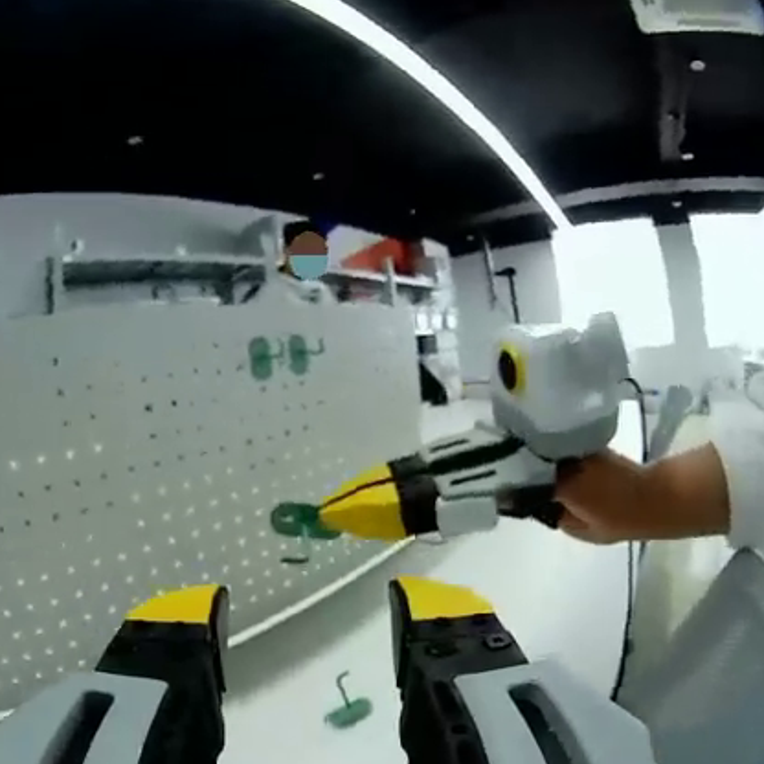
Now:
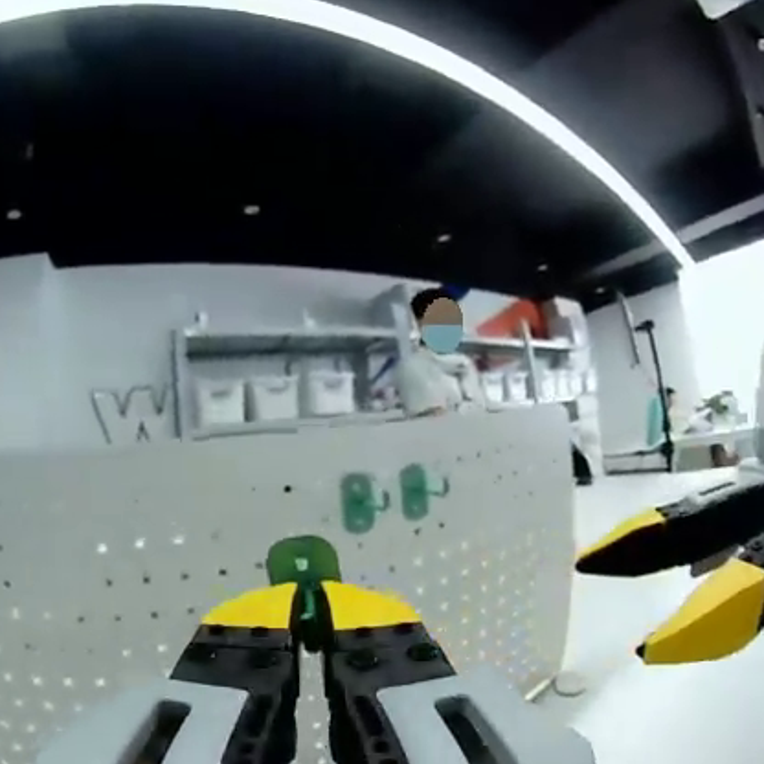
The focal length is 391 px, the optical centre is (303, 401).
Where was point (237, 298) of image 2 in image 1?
[111, 226]
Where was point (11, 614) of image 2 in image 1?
[12, 459]
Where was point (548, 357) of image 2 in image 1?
[410, 293]
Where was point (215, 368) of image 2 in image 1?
[90, 294]
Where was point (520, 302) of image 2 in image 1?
[387, 240]
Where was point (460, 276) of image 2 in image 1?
[331, 212]
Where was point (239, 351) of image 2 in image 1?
[113, 278]
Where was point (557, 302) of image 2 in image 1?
[424, 243]
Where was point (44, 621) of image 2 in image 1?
[41, 459]
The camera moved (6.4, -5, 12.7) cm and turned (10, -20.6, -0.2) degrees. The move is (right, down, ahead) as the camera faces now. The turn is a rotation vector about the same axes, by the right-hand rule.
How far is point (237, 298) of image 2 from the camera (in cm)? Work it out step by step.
In image 1: (111, 226)
Lens distortion: too large to triangulate
Depth by eye ~ 289.4 cm
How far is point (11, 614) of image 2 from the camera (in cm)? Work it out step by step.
In image 1: (12, 459)
Lens distortion: too large to triangulate
Depth by eye ~ 18.2 cm
